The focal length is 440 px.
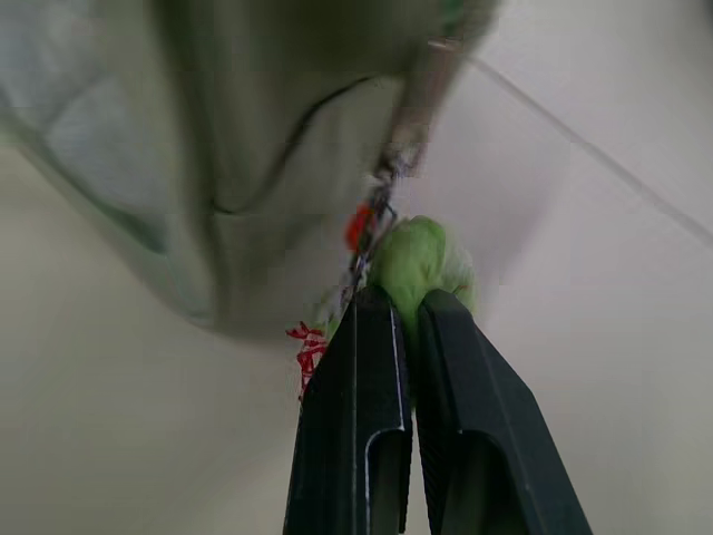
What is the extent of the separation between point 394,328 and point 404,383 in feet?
0.038

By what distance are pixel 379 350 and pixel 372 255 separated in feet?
0.098

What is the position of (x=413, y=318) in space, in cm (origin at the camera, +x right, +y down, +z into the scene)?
(1.2, 0.9, 8.0)

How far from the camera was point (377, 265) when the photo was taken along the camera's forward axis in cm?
9.0

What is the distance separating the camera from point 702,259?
206 millimetres

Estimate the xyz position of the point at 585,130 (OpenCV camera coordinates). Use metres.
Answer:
(0.121, -0.071, 0.225)

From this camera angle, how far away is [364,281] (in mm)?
98

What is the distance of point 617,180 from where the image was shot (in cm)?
21.6

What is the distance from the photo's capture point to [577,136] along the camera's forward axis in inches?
8.72

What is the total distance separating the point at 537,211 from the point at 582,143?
0.061 meters

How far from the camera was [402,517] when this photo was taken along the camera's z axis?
0.223 feet

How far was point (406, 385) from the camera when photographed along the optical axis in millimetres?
65

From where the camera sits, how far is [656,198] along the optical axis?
0.217m

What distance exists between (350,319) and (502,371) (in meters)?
0.026

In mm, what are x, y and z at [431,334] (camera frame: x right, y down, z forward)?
(13, 11, 73)

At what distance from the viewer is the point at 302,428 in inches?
2.39
